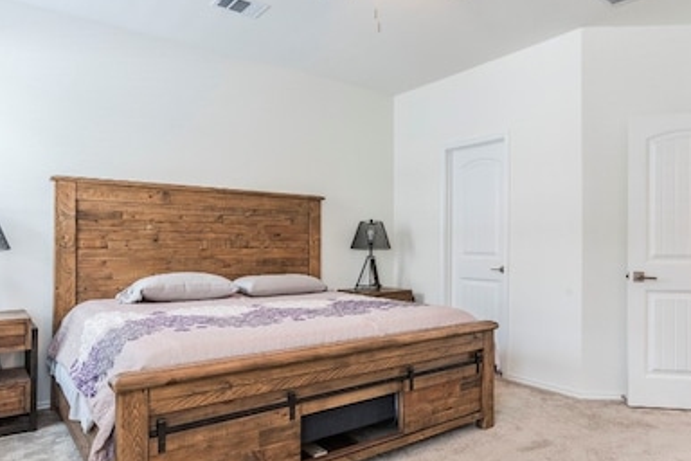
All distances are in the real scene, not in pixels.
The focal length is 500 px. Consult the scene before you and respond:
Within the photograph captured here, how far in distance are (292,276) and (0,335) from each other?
174 cm

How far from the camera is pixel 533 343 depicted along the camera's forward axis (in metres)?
3.77

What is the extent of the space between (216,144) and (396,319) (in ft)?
7.88

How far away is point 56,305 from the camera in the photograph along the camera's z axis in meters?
3.62

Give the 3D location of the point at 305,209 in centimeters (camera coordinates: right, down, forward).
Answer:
(-34, -18, 464)

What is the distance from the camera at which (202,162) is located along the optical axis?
422 centimetres

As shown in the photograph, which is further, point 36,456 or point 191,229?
point 191,229

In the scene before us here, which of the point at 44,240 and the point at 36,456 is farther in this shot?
the point at 44,240

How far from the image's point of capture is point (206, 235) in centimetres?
415

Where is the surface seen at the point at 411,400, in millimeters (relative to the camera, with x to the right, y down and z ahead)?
(356, 896, 2567)

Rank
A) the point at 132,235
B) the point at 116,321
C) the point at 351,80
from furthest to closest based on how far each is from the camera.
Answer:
1. the point at 351,80
2. the point at 132,235
3. the point at 116,321

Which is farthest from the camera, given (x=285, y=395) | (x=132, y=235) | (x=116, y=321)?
(x=132, y=235)

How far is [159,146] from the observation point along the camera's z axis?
13.3ft

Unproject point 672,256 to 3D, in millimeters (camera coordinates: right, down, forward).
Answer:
(2210, 176, 3078)

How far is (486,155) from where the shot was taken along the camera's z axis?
4.34m

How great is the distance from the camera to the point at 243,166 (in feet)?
14.4

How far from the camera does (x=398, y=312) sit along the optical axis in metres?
2.72

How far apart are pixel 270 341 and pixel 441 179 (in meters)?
2.95

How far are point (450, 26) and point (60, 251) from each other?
309 cm

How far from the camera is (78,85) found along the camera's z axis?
379 cm

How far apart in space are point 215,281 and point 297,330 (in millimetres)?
1429

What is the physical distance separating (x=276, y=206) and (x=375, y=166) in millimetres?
1207
